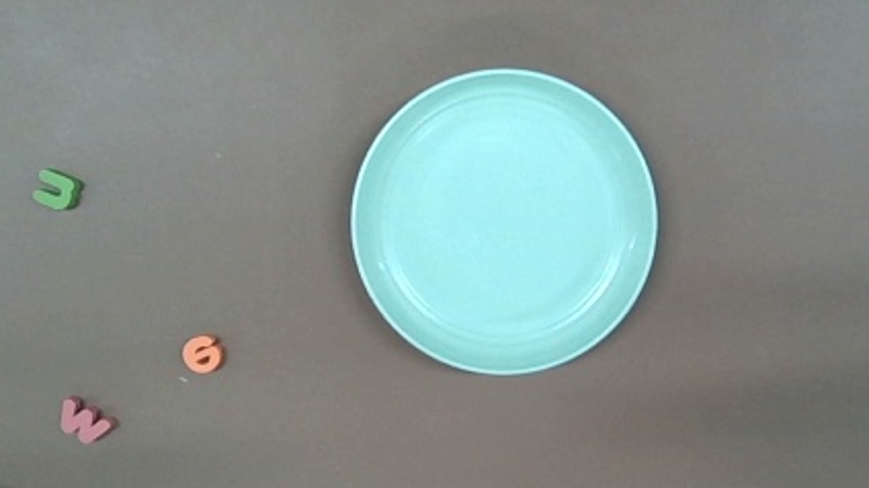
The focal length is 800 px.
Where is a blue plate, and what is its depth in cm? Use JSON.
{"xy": [505, 214], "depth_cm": 53.4}
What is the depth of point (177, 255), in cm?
54.3
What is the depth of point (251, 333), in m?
0.554
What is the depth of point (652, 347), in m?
0.556
